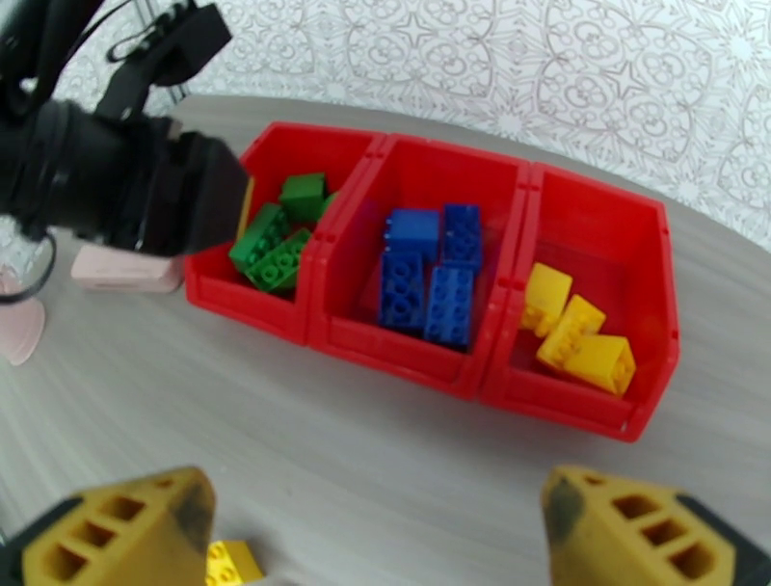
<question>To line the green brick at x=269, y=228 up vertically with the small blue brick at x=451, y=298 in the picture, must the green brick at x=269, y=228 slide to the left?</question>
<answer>no</answer>
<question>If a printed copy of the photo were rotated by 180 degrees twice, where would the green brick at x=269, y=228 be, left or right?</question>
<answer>left</answer>
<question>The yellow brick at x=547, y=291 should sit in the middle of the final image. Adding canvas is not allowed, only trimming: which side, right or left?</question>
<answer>left</answer>
